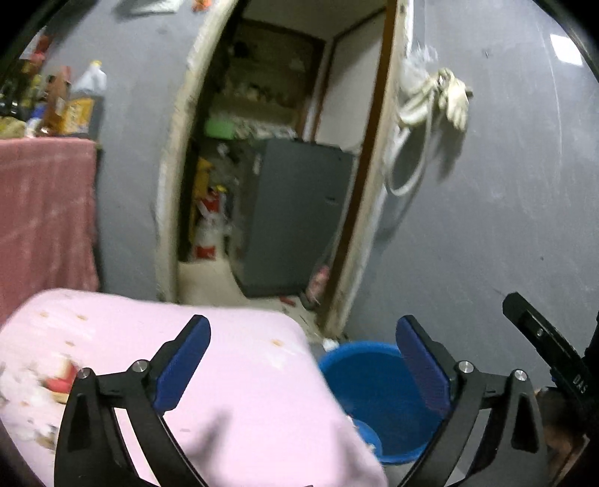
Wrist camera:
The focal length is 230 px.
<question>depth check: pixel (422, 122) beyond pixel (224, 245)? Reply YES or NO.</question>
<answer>NO</answer>
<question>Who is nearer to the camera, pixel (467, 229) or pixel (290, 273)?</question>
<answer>The nearer one is pixel (467, 229).</answer>
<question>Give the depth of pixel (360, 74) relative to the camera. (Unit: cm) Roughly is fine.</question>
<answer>111 cm, roughly.</answer>
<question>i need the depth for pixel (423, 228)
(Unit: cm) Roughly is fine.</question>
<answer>The depth is 75 cm.</answer>
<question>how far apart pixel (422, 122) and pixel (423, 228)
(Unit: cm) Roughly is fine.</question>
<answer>It's about 38 cm.</answer>
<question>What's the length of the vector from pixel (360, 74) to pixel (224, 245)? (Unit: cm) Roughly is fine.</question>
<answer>152 cm or so.</answer>
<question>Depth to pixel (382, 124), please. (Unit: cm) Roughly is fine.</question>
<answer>It's roughly 75 cm from the lens.</answer>
